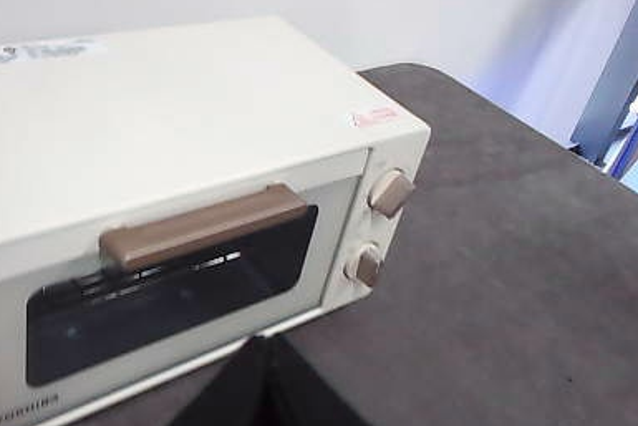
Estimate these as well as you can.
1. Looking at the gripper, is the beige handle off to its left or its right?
Left
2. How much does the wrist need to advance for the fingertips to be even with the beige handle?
11.3 inches
